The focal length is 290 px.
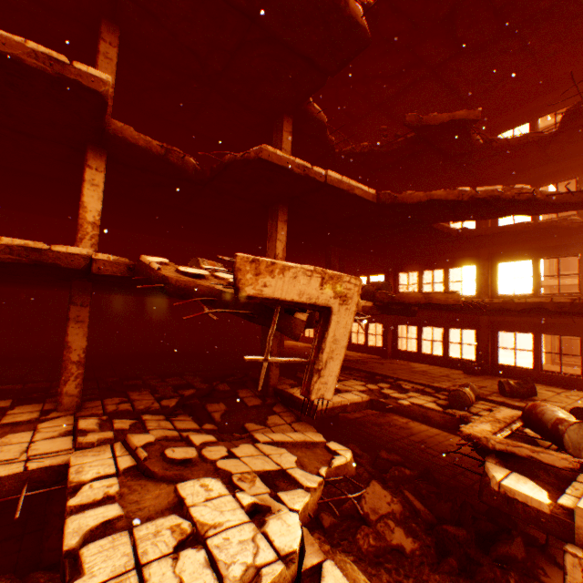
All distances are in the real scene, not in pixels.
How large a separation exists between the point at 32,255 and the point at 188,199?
5737 millimetres

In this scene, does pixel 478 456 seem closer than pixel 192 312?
Yes

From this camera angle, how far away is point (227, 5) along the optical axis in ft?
20.6

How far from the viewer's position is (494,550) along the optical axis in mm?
5793

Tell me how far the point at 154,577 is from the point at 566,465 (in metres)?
5.16

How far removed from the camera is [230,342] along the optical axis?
16.4 m

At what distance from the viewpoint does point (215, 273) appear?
4.99 metres

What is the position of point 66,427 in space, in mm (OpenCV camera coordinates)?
(-4027, 2433, 5207)

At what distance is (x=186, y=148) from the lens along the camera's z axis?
11773 millimetres

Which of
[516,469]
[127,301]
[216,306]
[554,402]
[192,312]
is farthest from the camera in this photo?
[192,312]

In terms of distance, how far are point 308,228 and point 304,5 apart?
6.68 meters

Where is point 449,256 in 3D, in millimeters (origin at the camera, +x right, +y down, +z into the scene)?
(7891, -1751, 14555)

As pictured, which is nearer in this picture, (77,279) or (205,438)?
(205,438)

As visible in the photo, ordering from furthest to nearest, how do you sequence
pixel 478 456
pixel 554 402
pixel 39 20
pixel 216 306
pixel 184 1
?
pixel 478 456
pixel 554 402
pixel 39 20
pixel 184 1
pixel 216 306

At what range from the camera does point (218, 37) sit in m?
6.95

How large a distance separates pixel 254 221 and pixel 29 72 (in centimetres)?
736

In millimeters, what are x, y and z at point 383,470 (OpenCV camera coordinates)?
(2803, 5426, 8836)

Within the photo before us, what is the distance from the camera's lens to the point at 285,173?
7355 millimetres

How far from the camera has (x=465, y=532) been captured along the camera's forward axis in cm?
595

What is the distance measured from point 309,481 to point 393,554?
3461 millimetres

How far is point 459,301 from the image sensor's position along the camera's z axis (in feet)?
24.5

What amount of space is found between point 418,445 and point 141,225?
49.1 feet

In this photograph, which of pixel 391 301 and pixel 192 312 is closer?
pixel 391 301
